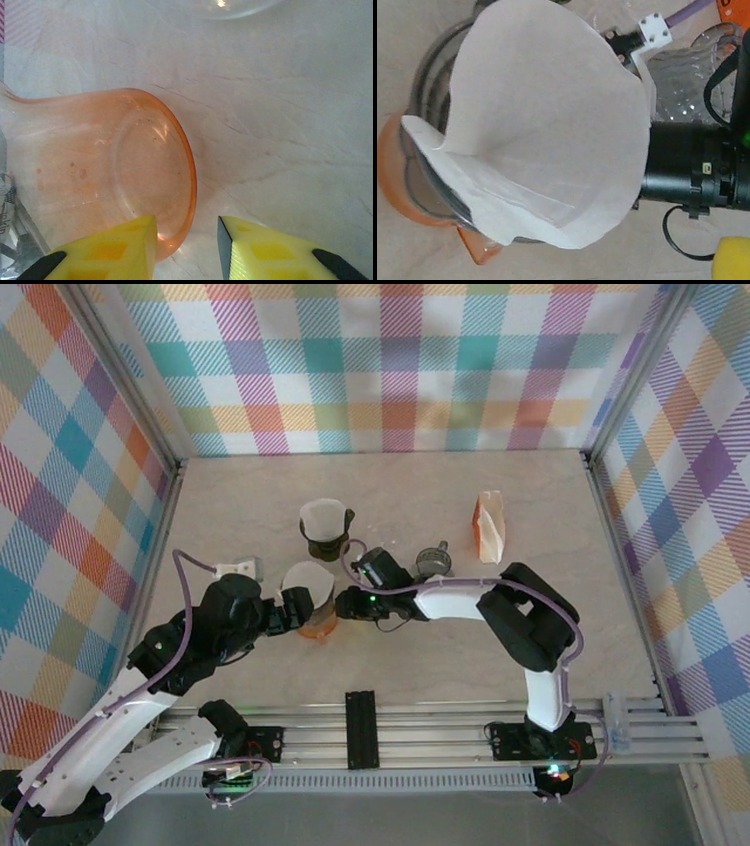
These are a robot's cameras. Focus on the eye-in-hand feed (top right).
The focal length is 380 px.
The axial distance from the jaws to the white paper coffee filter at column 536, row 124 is 7.4 cm.
